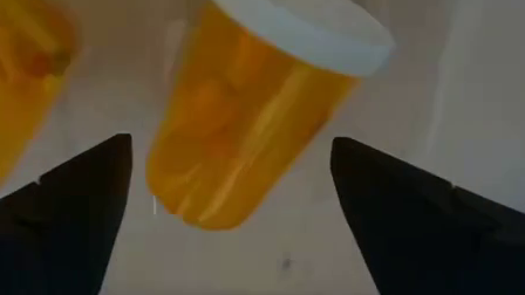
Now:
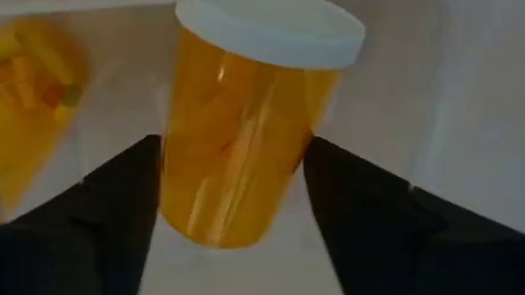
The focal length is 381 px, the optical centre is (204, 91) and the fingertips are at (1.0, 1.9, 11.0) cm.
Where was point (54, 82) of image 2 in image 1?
[38, 52]
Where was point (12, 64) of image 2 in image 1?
out of view
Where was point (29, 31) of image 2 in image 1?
out of view
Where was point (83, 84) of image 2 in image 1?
[71, 54]
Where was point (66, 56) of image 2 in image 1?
[50, 23]
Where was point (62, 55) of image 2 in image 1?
[46, 22]
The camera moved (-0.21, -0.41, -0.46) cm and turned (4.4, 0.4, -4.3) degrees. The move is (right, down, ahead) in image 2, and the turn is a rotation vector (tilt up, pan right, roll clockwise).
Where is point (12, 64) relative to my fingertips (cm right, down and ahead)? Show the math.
Same point in image 1: out of view, so can't triangulate
Estimated depth ≈ 9.9 cm
Right of the camera = (x - centre x) × depth / focal length = (12 - 204) × 9.9 / 381 = -5.0 cm
Down from the camera = (y - centre y) × depth / focal length = (64 - 91) × 9.9 / 381 = -0.7 cm
From the fingertips = (right, down, depth) - fingertips = (-5.0, -0.7, 9.9) - (1.0, 1.9, 11.0) = (-6.0, -2.6, -1.1) cm
Between the fingers? no
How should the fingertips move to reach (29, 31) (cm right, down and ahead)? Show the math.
Same point in image 1: out of view, so can't triangulate
Estimated depth ≈ 11.0 cm
Right of the camera = (x - centre x) × depth / focal length = (29 - 204) × 11.0 / 381 = -5.1 cm
Down from the camera = (y - centre y) × depth / focal length = (31 - 91) × 11.0 / 381 = -1.7 cm
From the fingertips = (right, down, depth) - fingertips = (-5.1, -1.7, 11.0) - (1.0, 1.9, 11.0) = (-6.1, -3.6, 0.0) cm
Between the fingers? no
